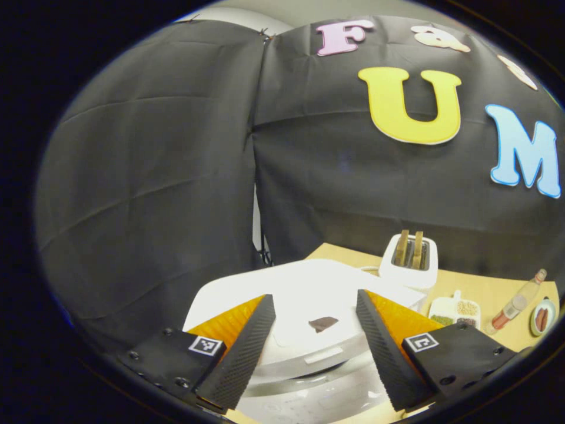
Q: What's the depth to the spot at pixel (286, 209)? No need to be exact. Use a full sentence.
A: The distance from the camera to the spot at pixel (286, 209) is 84 centimetres.
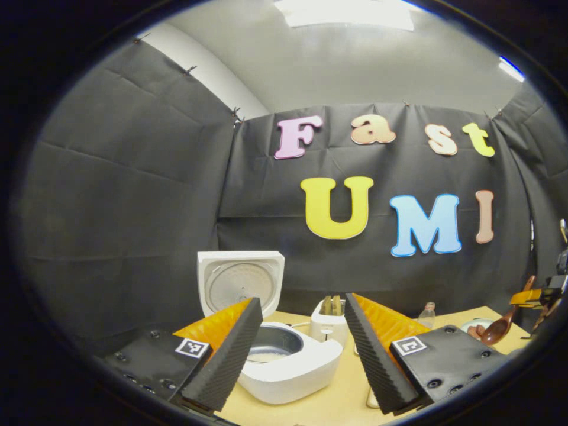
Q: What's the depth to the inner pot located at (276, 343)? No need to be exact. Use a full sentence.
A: The distance from the camera to the inner pot located at (276, 343) is 51 centimetres.
